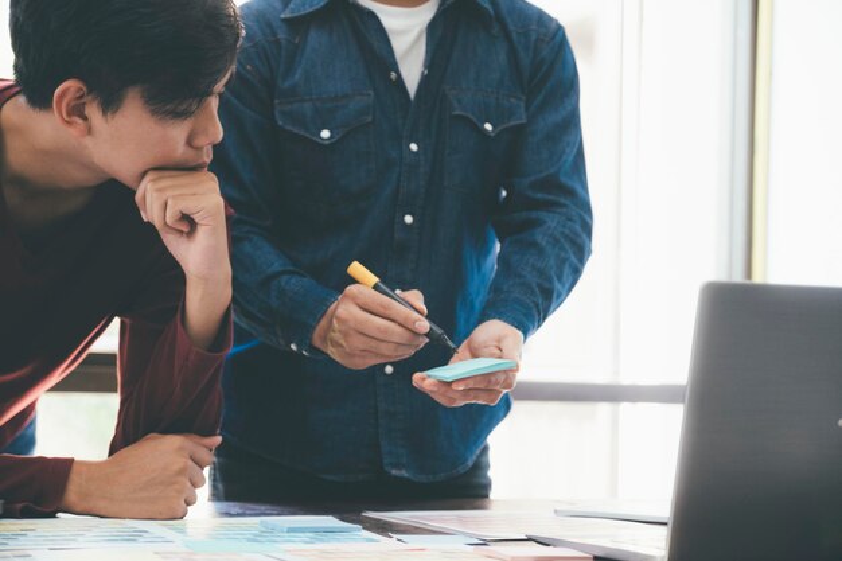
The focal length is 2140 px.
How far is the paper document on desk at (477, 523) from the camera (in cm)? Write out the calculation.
Edge pixels: (380, 520), (590, 520)
Real size ≈ 19.1 cm
Size in the image = 590 - 380 = 210 px
Distance from the camera = focal length · real size / size in the image = 2140 · 19.1 / 210 = 194.6 cm
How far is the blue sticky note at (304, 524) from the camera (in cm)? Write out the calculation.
Edge pixels: (259, 525), (361, 526)
Real size ≈ 8.9 cm
Size in the image = √((361 - 259)² + (526 - 525)²) = 102 px
Distance from the camera = focal length · real size / size in the image = 2140 · 8.9 / 102 = 186.7 cm
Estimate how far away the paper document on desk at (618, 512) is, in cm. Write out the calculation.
Edge pixels: (554, 508), (669, 519)
Real size ≈ 11.1 cm
Size in the image = √((669 - 554)² + (519 - 508)²) = 116 px
Distance from the camera = focal length · real size / size in the image = 2140 · 11.1 / 116 = 204.8 cm
